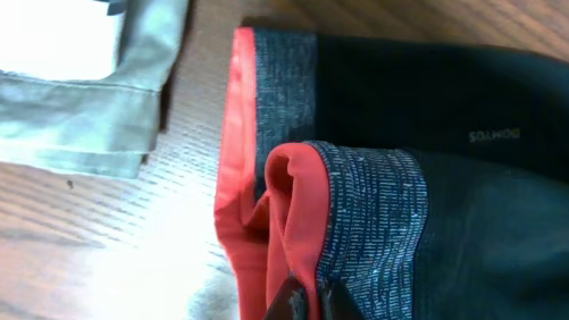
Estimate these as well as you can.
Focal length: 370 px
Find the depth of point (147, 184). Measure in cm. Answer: 25cm
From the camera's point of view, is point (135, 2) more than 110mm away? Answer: Yes
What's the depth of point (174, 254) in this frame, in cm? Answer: 26cm
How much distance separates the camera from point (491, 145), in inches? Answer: 10in
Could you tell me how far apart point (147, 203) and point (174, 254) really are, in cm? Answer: 4cm
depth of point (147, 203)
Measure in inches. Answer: 10in
